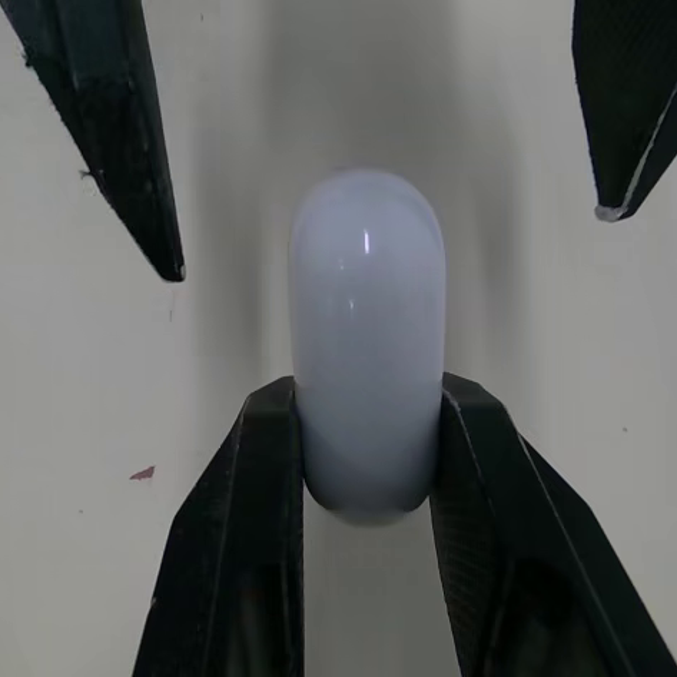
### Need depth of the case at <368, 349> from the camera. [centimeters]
6.9 centimeters

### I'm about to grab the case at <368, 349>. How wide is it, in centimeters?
2.1 centimeters

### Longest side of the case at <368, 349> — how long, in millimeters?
49 millimeters

